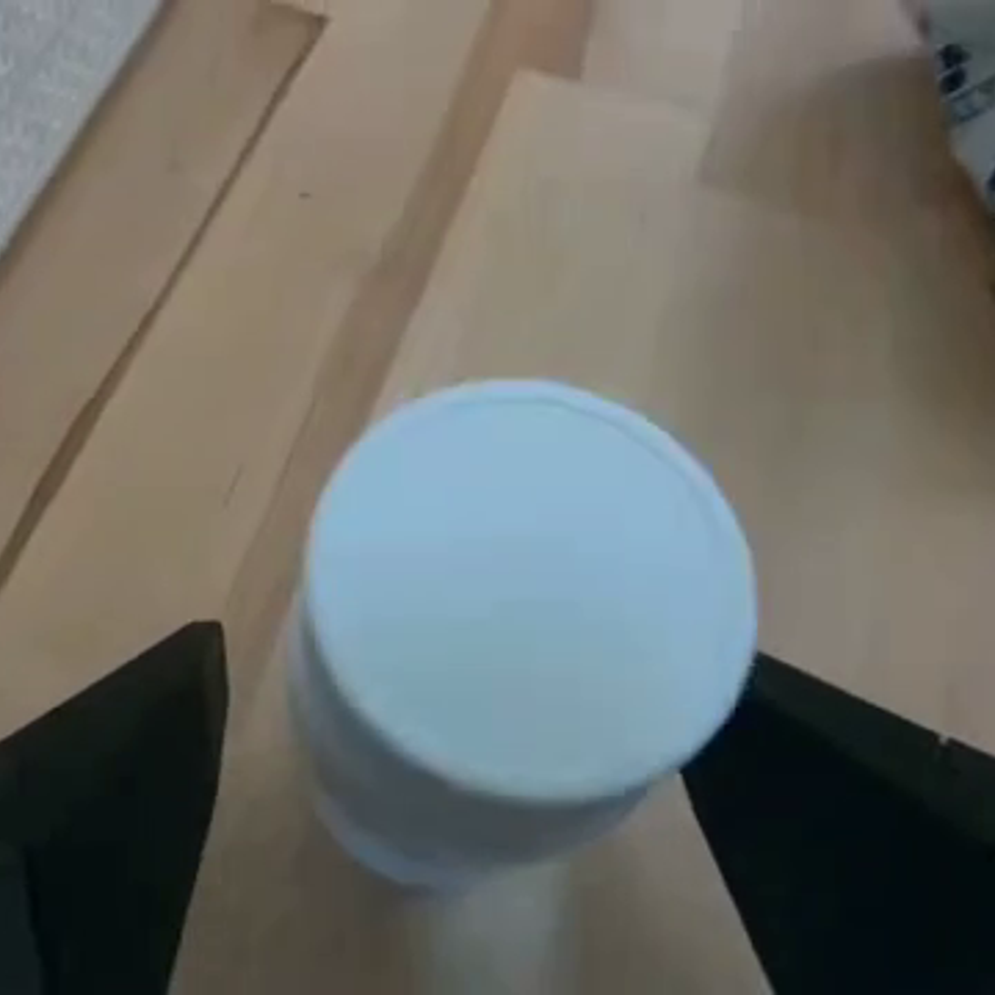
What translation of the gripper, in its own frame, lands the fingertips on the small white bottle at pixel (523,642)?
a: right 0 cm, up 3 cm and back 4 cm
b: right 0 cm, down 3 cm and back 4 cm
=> a
